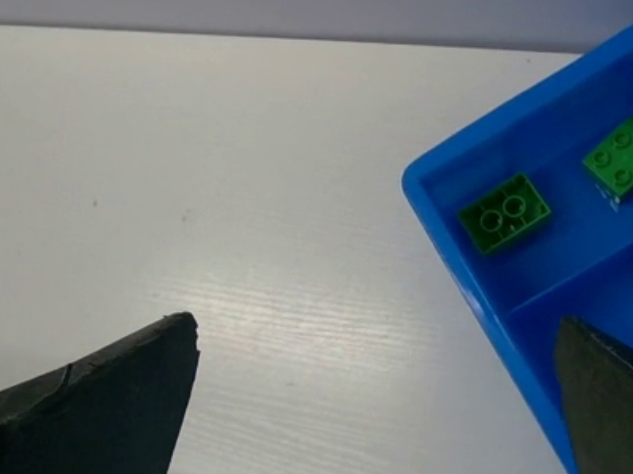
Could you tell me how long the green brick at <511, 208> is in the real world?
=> 48mm
